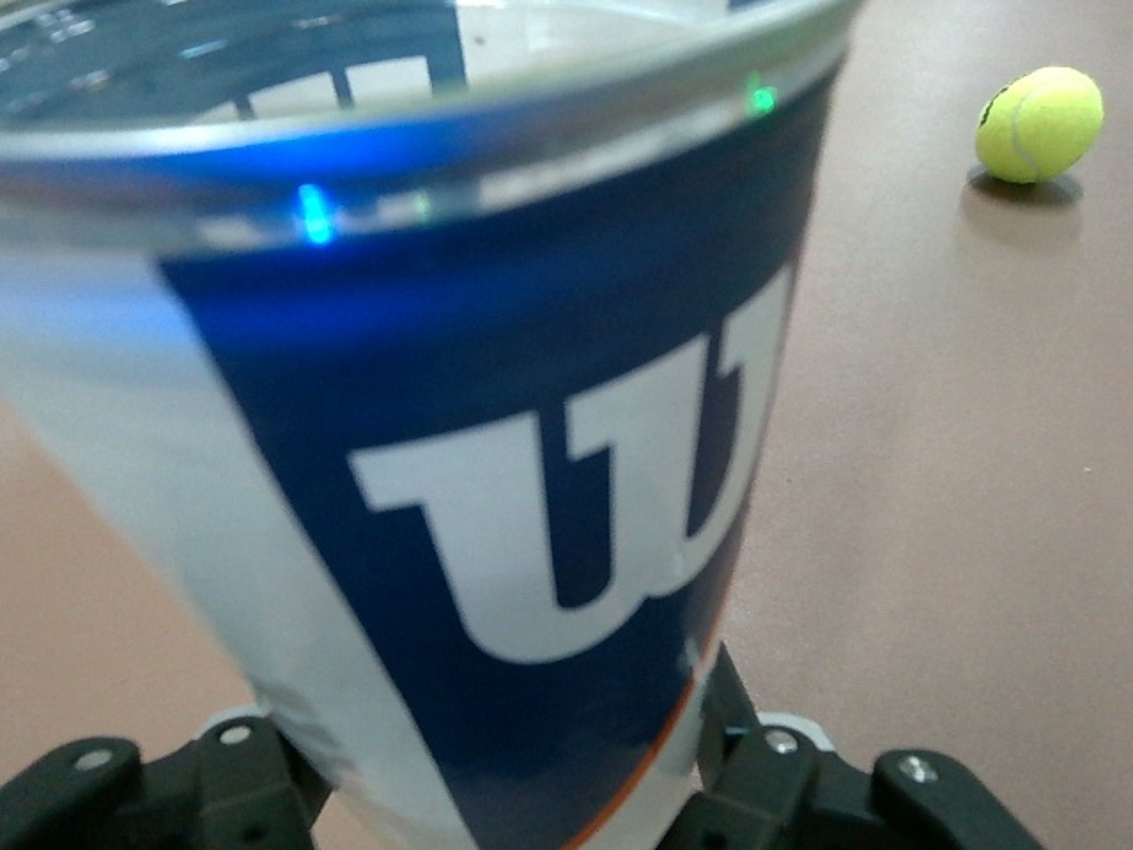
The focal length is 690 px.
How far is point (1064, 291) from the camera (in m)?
0.37
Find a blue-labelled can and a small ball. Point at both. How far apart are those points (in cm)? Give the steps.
Blue-labelled can: pixel (395, 296), depth ~ 5.0 cm
Small ball: pixel (1040, 124), depth ~ 41.5 cm
Gap across the image ~ 34.7 cm
Depth gap = 41.5 - 5.0 = 36.5 cm
Total distance = sqrt(gap across the image**2 + depth gap**2) = sqrt(34.7**2 + 36.5**2) = 50.4 cm
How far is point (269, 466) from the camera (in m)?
0.06
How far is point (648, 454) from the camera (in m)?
0.07
